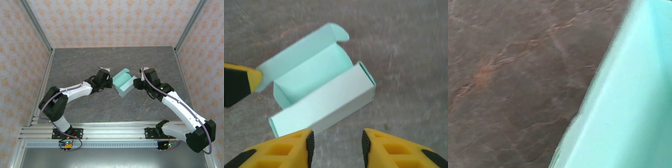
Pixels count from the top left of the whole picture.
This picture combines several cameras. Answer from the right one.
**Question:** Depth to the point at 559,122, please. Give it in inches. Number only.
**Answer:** 8.1

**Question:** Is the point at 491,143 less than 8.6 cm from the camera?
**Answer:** no

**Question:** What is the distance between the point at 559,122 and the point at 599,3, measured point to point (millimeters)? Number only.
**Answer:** 109

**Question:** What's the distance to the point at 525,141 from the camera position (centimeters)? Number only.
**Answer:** 19.1

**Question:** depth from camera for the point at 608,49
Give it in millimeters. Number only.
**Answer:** 245

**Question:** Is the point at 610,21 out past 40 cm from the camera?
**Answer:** no

